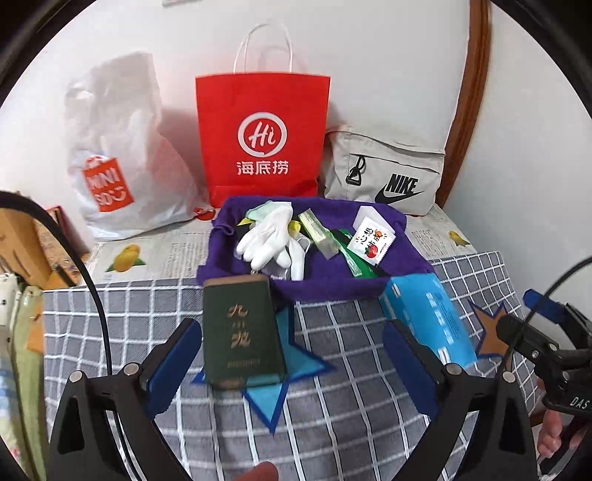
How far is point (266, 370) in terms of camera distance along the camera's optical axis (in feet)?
0.626

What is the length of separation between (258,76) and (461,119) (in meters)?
0.640

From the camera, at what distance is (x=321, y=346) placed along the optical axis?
271 millimetres

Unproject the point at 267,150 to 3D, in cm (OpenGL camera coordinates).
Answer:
(-4.5, 19.2, -37.8)

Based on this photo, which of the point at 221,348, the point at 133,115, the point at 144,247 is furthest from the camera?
the point at 144,247

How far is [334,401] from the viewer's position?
8.71 inches

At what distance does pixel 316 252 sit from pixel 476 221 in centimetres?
59.6

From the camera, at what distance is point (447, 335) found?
0.223m

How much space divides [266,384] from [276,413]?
0.122 feet

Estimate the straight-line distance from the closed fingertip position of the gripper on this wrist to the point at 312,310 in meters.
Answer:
0.183

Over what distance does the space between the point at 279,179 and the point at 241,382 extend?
35.8 cm

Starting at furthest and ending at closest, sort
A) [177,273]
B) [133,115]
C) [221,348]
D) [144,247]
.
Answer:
[144,247] > [177,273] > [133,115] > [221,348]

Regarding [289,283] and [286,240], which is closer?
[289,283]

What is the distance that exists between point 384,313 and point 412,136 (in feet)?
1.504

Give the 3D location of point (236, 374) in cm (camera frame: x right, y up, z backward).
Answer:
(-5.1, -10.8, -18.4)

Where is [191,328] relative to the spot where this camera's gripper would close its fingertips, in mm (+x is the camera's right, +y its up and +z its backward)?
(-48, 0, 32)

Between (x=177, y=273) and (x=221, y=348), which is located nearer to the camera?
(x=221, y=348)

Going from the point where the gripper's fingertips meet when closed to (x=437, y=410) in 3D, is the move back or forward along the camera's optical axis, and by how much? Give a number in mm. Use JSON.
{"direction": "back", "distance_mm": 78}

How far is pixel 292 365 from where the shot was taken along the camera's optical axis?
0.252 m

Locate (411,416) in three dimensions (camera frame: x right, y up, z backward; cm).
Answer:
(14.8, -19.8, -20.1)

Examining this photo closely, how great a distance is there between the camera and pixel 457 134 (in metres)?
0.512

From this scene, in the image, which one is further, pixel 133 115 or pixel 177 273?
pixel 177 273

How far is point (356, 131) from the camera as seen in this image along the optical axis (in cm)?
40.0

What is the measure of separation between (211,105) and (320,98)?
0.185 metres

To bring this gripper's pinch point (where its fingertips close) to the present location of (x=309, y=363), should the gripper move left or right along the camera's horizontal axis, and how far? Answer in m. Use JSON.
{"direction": "right", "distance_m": 0.022}

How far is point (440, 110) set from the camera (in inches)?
18.87

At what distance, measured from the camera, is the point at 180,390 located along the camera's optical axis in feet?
0.683
